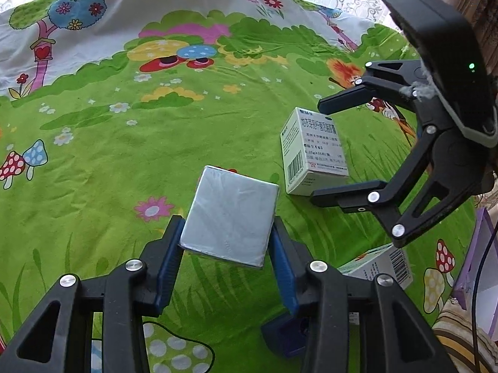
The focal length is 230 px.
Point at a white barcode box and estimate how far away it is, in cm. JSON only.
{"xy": [311, 149], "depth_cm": 17.0}
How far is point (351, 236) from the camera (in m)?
0.18
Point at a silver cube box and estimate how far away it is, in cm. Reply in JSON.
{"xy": [232, 213], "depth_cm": 10.6}
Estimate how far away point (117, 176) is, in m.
0.17
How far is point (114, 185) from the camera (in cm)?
16.3
